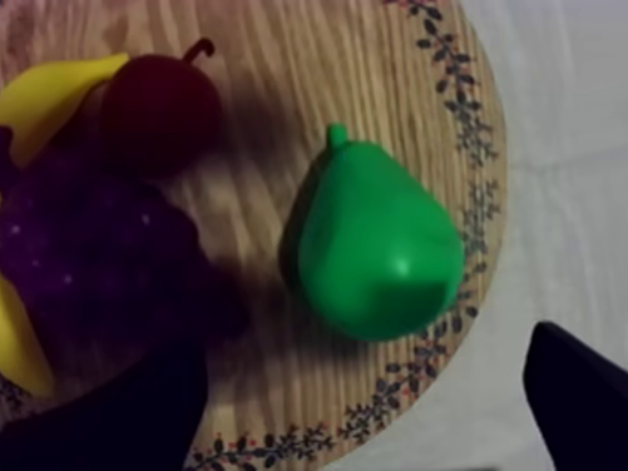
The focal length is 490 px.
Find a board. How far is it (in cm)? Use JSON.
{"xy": [268, 77], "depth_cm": 22.1}
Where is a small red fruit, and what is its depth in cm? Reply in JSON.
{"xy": [161, 110], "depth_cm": 16.4}
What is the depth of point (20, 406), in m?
0.189
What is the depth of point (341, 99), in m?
0.232
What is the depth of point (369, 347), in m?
0.243
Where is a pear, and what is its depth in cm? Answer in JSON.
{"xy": [380, 251], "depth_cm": 18.0}
